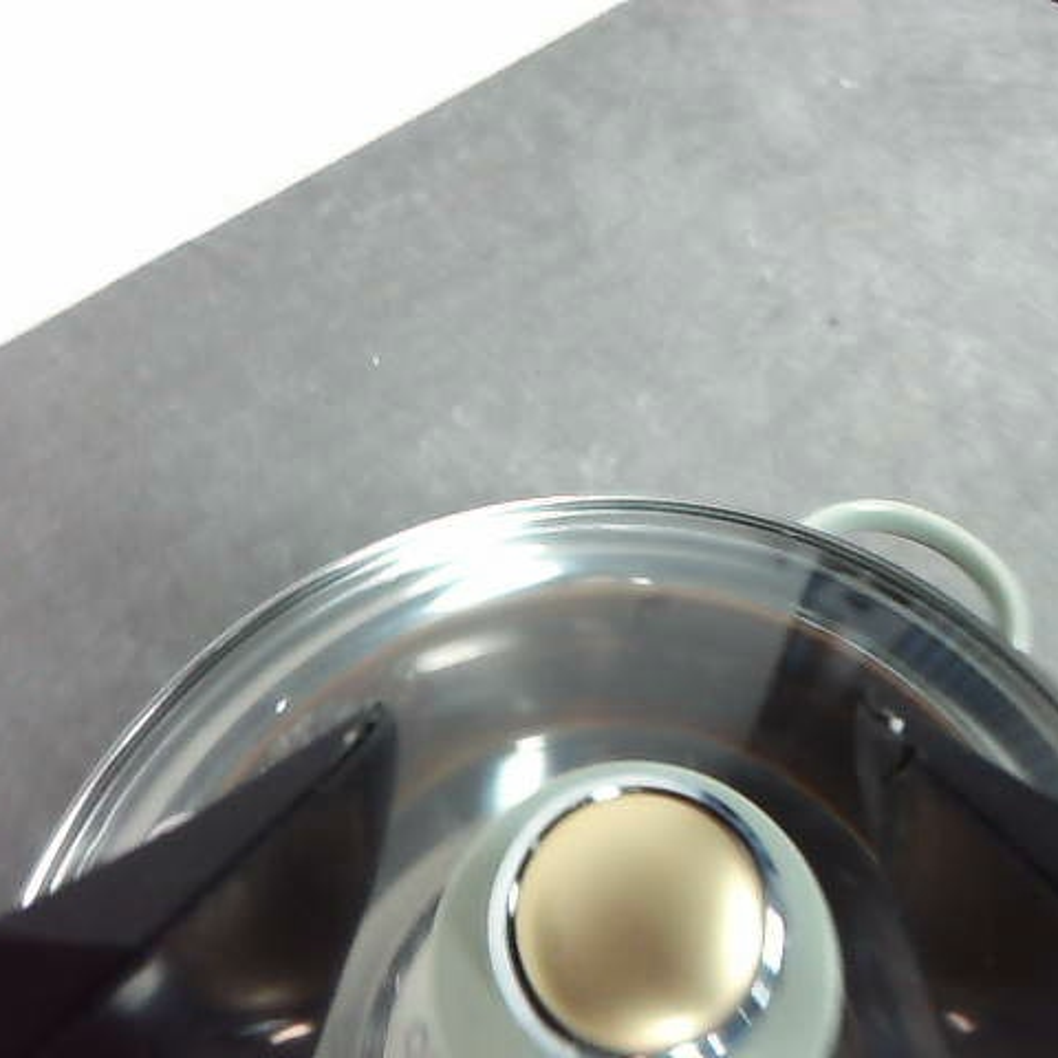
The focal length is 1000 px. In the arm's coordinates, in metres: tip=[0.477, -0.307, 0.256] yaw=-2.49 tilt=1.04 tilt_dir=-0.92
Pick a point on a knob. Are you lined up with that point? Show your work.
Knob: pixel (638, 913)
Where the gripper would land if it went straight down: (627, 843)
Offset right in the image: about 0.002 m
Offset up in the image: about -0.011 m
Image right, in the arm's axes = (cos(yaw), sin(yaw)) = (cos(-2.49), sin(-2.49)) = (-0.795, -0.606)
Image up, in the arm's axes = (-sin(yaw), cos(yaw)) = (0.606, -0.795)
Move = offset right * image right + offset up * image up = 0.002 * (-0.795, -0.606) + (-0.011) * (0.606, -0.795) = (-0.008, 0.008) m
Target = tip + move = (0.477, -0.307) + (-0.008, 0.008) = (0.469, -0.299) m
Length of the move = sqrt((-0.008)^2 + 0.008^2) = 0.011 m
Lined up (within 0.02 m)? 0.011 < 0.02, so yes
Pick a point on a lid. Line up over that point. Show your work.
Lid: pixel (565, 640)
Where the gripper would land if it went straight down: (627, 843)
Offset right in the image: about -0.017 m
Offset up in the image: about 0.082 m
Image right, in the arm's axes = (cos(yaw), sin(yaw)) = (cos(-2.49), sin(-2.49)) = (-0.795, -0.606)
Image up, in the arm's axes = (-sin(yaw), cos(yaw)) = (0.606, -0.795)
Move = offset right * image right + offset up * image up = -0.017 * (-0.795, -0.606) + 0.082 * (0.606, -0.795) = (0.063, -0.055) m
Target = tip + move = (0.477, -0.307) + (0.063, -0.055) = (0.540, -0.362) m
Length of the move = sqrt(0.063^2 + (-0.055)^2) = 0.084 m
Lined up already (within 0.02 m)? 0.084 >= 0.02, so no
